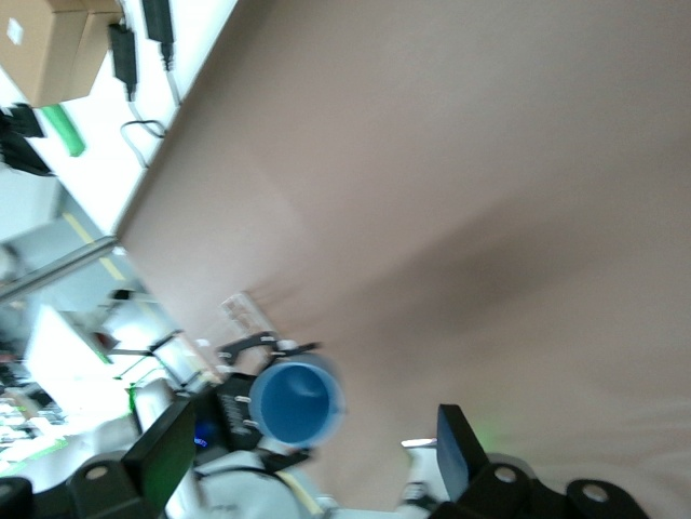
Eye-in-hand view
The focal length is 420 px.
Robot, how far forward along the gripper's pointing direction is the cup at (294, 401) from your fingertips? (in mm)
216mm from the fingertips.
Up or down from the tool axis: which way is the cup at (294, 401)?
It's down in the gripper's frame.
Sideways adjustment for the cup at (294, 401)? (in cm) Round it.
That's 4cm left.
